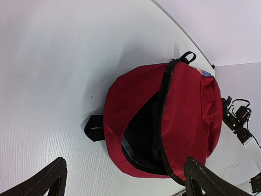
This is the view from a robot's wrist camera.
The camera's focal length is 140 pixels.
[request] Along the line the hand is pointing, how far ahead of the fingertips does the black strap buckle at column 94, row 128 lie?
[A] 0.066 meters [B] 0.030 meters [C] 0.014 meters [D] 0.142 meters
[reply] D
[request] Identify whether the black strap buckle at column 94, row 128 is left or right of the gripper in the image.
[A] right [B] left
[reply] B
